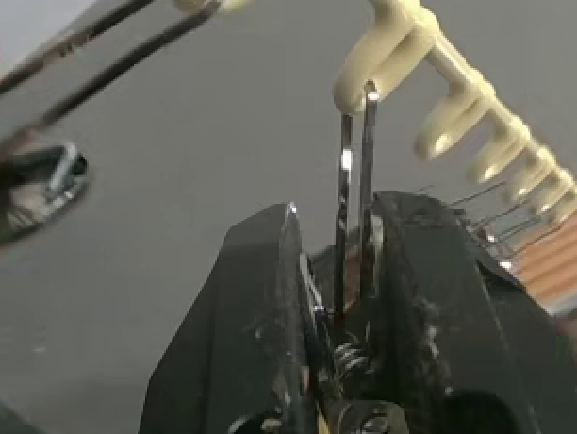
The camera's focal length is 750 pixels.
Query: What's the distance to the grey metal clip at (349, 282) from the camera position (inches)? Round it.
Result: I'd estimate 4 inches.
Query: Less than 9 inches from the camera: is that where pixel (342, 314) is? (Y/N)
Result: Y.
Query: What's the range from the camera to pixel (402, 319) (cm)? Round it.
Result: Approximately 8 centimetres.
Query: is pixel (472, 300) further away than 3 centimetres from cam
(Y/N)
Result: Y.
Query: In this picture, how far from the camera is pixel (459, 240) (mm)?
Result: Somewhere near 83 millimetres.
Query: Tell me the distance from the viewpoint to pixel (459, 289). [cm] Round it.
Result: I'd say 7 centimetres.
